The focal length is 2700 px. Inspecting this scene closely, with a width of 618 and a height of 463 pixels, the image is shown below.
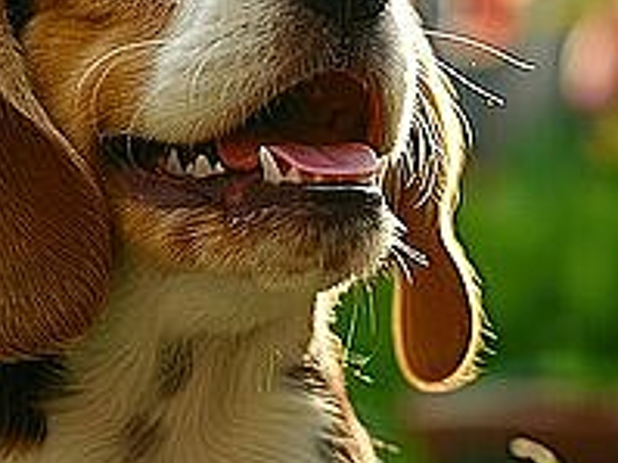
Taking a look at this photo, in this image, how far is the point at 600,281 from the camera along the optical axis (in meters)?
4.63

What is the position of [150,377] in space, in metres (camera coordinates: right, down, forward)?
(-0.10, 0.09, 1.73)

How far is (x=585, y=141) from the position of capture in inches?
205

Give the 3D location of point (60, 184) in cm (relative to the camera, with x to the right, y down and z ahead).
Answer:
(-15, -3, 166)

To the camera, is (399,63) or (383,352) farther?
(383,352)

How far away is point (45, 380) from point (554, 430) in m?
2.06

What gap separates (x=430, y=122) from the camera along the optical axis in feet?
5.93

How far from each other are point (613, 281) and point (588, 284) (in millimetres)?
53

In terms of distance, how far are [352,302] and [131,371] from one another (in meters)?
0.28

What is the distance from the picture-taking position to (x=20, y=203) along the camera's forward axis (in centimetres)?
165

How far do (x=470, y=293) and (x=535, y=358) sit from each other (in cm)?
271

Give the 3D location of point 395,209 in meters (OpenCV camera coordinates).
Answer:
(0.06, -0.01, 1.84)

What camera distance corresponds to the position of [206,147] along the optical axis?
1648 millimetres

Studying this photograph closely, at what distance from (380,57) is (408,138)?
0.12 meters

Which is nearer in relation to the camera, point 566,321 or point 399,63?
point 399,63

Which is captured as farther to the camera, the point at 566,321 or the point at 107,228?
the point at 566,321

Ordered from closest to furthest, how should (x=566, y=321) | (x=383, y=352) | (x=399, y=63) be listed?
(x=399, y=63)
(x=383, y=352)
(x=566, y=321)

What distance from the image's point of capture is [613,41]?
13.2ft

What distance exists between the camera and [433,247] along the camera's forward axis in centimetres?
186

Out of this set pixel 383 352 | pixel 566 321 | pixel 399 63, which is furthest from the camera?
pixel 566 321

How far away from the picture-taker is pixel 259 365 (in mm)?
1761

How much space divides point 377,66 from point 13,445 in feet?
1.12

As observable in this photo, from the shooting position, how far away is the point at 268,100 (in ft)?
5.25
